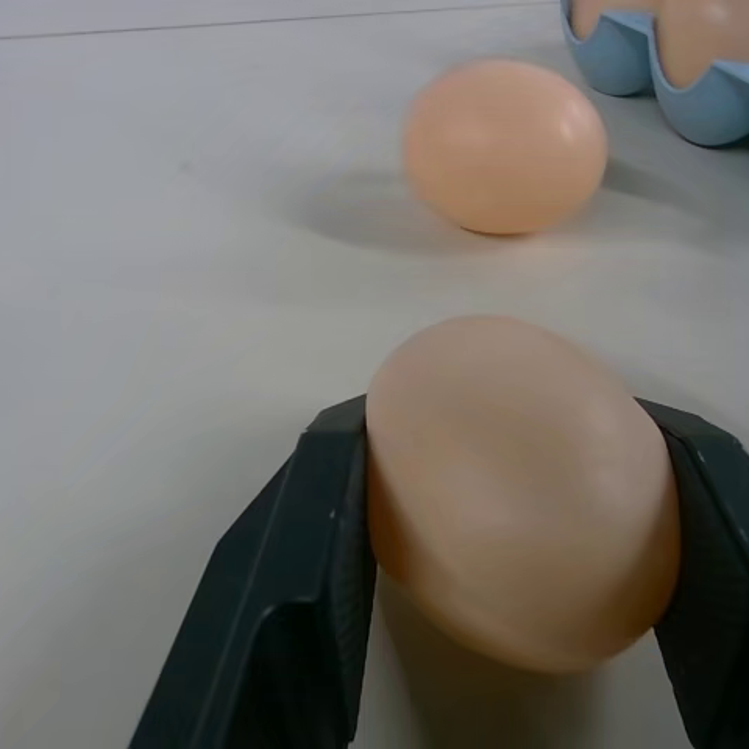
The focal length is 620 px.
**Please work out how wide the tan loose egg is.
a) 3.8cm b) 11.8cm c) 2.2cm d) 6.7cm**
a)

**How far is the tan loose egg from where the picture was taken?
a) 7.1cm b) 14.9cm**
a)

